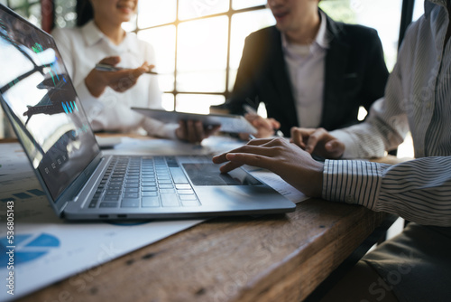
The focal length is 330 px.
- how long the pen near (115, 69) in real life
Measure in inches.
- Approx. 4.9 inches
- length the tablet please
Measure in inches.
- Approx. 10.6 inches
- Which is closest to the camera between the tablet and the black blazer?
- The tablet
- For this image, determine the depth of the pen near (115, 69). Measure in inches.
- Approx. 26.3 inches
